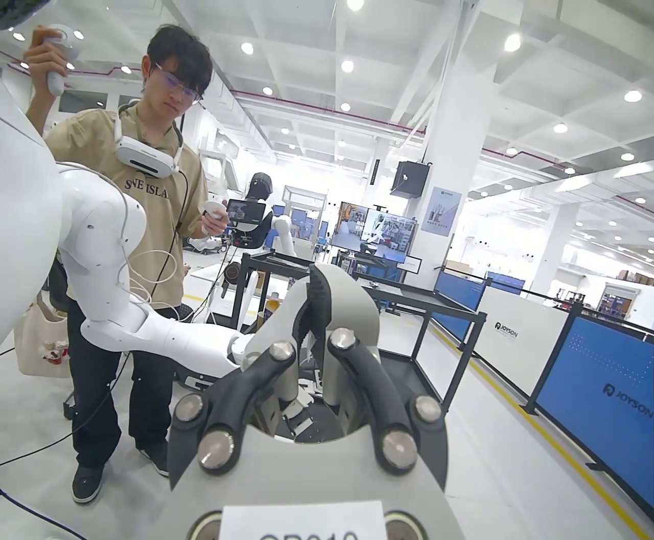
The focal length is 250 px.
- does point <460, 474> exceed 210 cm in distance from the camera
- Nope
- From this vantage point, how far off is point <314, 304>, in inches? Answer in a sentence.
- The camera is separated from point <314, 304> by 4.3 in.
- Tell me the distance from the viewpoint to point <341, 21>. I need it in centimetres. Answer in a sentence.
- From where the picture was taken, point <341, 21> is about 345.3 cm away.
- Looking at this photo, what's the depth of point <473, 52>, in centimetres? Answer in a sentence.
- The distance between the lens and point <473, 52> is 303.7 cm.
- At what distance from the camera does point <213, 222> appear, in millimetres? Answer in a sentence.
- Point <213, 222> has a depth from the camera of 801 mm.
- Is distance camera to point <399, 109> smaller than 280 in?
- Yep
